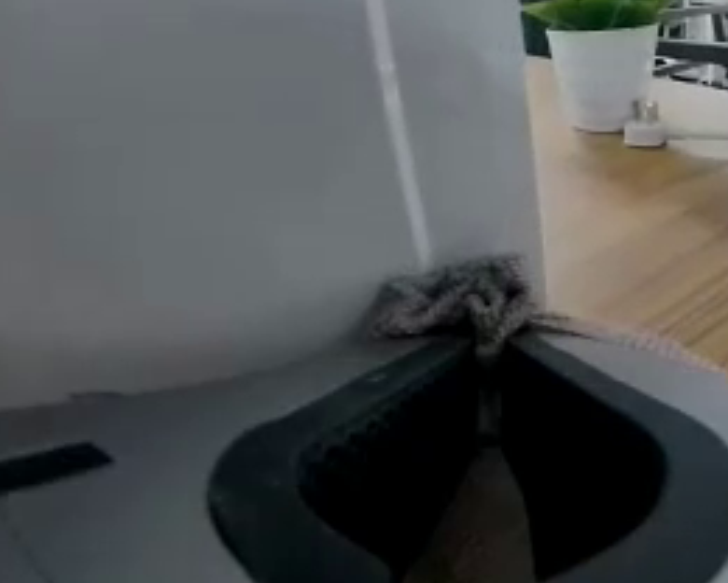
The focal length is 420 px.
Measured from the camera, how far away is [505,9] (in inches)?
3.40

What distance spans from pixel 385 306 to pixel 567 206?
188 millimetres

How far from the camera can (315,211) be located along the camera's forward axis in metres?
0.108

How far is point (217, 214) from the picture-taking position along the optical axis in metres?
0.104

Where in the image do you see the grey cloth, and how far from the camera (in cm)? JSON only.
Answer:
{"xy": [457, 304], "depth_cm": 11.5}

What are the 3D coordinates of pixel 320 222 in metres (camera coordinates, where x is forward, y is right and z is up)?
(0.110, -0.011, 0.017)

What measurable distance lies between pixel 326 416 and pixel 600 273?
170mm

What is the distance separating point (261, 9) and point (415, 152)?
5.0cm

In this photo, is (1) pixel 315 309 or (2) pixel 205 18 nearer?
(2) pixel 205 18

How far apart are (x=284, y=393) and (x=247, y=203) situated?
0.044 meters

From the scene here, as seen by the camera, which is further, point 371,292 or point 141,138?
point 371,292

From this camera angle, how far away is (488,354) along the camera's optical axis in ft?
0.362

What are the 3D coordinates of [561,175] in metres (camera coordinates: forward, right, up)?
(0.289, 0.147, 0.082)

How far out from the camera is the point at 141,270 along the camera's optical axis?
0.362ft

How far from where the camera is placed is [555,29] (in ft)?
0.980

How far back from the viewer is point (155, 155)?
0.307 ft

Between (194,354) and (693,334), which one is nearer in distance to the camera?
(194,354)

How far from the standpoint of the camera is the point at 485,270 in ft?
0.389
